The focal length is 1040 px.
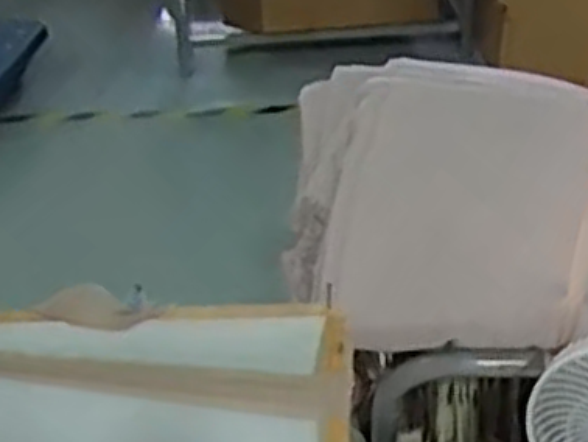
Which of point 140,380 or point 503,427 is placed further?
point 503,427

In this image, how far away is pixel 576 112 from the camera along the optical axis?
3.393ft

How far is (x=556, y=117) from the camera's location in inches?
40.86

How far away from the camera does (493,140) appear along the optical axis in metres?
1.042

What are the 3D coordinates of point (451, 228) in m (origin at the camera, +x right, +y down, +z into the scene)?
(0.153, 0.007, 1.003)

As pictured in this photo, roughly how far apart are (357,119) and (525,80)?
18.3 cm

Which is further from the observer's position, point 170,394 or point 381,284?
point 381,284

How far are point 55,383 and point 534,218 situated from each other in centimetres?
46.1

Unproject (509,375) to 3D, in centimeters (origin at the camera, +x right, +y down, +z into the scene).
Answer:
(21.6, 15.5, 102.7)

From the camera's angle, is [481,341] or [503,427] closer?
[481,341]

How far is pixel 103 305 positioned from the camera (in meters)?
0.769

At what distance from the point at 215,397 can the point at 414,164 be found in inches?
14.45

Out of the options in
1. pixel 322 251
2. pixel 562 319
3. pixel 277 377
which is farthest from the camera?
pixel 322 251

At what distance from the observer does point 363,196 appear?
1040 millimetres

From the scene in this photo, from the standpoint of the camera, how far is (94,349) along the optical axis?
767 mm

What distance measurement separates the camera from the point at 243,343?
0.763 meters

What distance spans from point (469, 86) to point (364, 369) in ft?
1.240

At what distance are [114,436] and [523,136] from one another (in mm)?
487

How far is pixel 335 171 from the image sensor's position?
1066mm

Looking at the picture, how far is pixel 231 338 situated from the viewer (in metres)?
0.763

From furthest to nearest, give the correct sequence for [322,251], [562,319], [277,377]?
1. [322,251]
2. [562,319]
3. [277,377]

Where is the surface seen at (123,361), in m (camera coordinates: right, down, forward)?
(-0.122, 0.102, 0.766)

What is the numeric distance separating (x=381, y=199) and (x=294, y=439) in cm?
24.9
